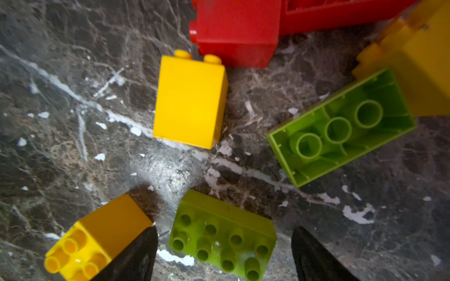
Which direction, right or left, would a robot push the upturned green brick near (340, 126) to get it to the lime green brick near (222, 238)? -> Left
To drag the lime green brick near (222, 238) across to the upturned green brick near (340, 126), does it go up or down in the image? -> Up
